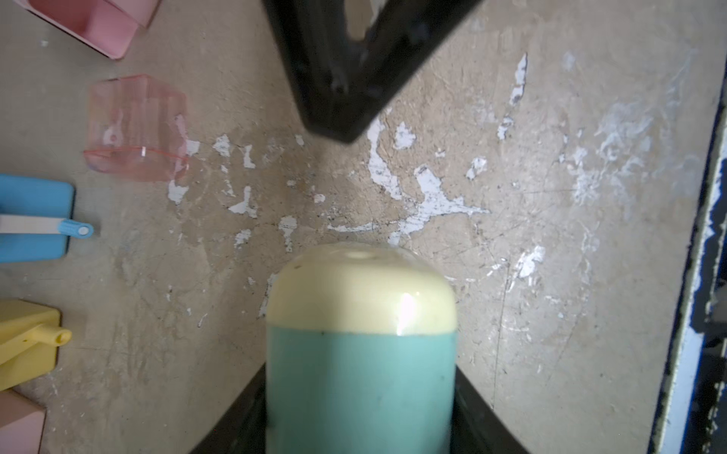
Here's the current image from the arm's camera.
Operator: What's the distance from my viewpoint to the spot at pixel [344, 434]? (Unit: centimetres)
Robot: 6.2 centimetres.
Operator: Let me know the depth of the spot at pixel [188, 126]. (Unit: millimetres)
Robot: 188 millimetres.
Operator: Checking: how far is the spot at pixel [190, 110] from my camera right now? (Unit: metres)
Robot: 0.188 metres.
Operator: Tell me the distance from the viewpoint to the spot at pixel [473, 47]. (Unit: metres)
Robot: 0.152 metres.
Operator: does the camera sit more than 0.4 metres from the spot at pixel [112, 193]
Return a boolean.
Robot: False
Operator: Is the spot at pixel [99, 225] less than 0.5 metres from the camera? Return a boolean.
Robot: True
